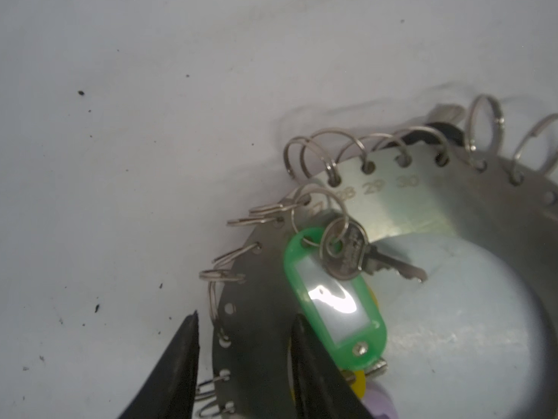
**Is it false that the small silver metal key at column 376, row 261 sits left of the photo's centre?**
yes

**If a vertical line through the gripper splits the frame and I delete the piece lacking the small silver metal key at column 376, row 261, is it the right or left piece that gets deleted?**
left

